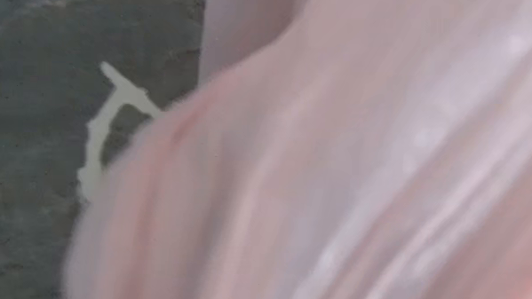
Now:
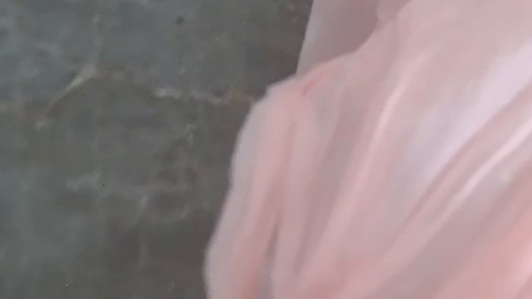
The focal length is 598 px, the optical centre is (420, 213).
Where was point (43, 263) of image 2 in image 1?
moved
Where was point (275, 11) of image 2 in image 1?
moved
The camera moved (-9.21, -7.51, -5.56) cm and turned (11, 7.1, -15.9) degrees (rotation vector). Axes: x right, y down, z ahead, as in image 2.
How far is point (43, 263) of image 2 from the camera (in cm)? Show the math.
Same point in image 1: it moved, so can't triangulate
Estimated depth ≈ 9.6 cm
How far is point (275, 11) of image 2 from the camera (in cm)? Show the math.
Same point in image 1: it moved, so can't triangulate
Estimated depth ≈ 11.6 cm
